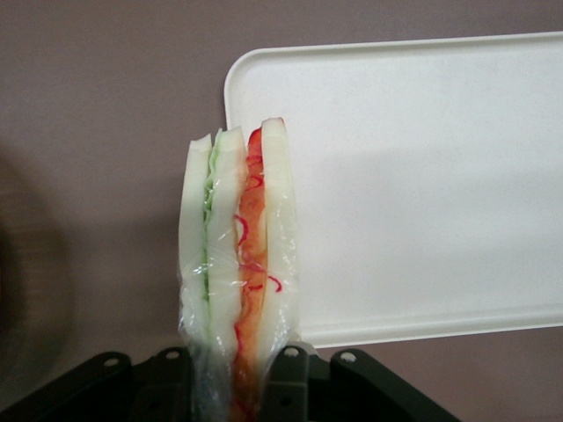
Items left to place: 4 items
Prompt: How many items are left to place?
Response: 4 items

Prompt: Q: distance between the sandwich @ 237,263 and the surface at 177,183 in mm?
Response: 188 millimetres

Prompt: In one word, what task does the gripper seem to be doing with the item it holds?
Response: Packing

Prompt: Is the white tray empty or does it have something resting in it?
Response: The inside of the white tray looks empty.

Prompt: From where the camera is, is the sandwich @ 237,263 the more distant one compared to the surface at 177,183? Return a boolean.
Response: False

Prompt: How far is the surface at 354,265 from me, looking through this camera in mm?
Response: 323 millimetres

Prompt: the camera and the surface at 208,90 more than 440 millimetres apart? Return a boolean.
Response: False

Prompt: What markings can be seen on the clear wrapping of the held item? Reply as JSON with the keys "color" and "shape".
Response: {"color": "red", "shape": "thin curved squiggles"}

